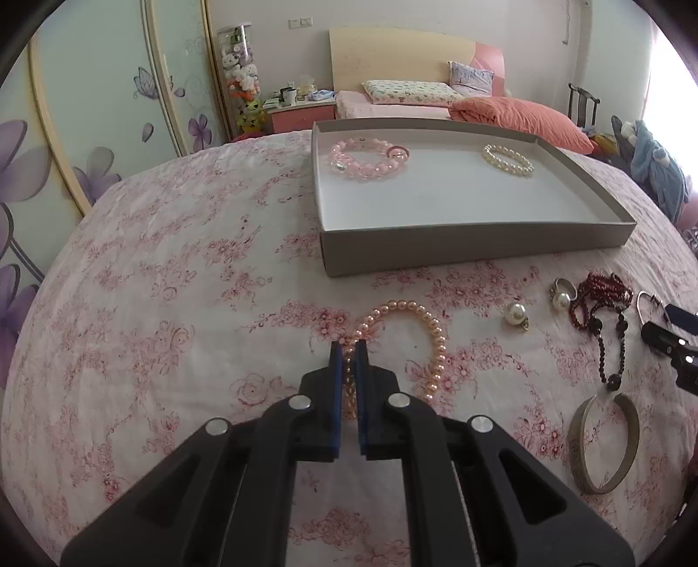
The distance between the lens and pixel (148, 239) is 20.1 centimeters.
In this image, the depth of pixel (534, 336) is roughly 12.7 centimeters.
The 3D distance between pixel (389, 100) and pixel (534, 336) comes to 174.2 centimeters.
The depth of pixel (189, 121) is 115.2 centimeters.
Pixel (188, 230) has a depth from the camera of 20.2 centimeters.
The distance from the camera to pixel (423, 347) is 13.0 centimeters.
The estimated depth of pixel (542, 351) from the camera is 12.1 centimeters.
